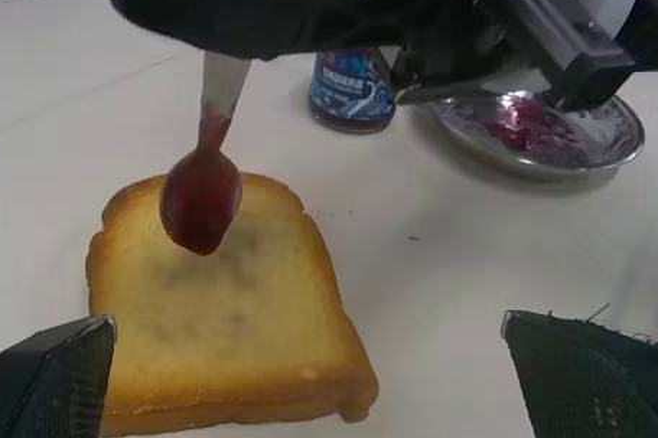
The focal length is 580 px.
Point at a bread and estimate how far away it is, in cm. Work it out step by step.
Location: (238, 336)
Endpoints: (90, 309), (338, 293)
Apparent size = sqrt((338 - 90)^2 + (309 - 293)^2) = 249 px
True size ≈ 9.8 cm
Depth = focal length * true size / apparent size = 580 * 9.8 / 249 = 22.8 cm
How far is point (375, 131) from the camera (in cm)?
35.4
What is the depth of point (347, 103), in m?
0.337
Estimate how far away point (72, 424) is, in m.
0.081
